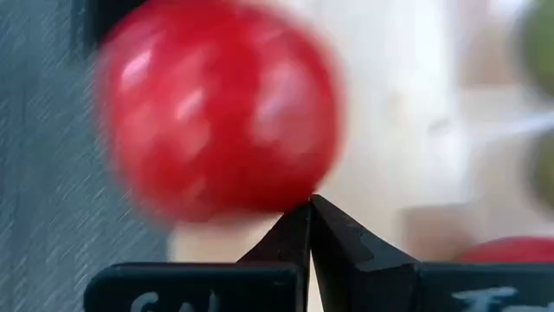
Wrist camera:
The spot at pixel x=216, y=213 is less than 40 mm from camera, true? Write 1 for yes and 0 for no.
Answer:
0
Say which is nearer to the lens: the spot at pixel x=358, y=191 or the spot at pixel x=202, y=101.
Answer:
the spot at pixel x=202, y=101
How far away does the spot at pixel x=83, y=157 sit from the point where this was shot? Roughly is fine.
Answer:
790 mm
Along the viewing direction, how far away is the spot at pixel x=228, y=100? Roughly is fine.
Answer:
89 mm
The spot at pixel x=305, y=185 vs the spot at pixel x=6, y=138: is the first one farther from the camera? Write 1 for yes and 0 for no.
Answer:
0
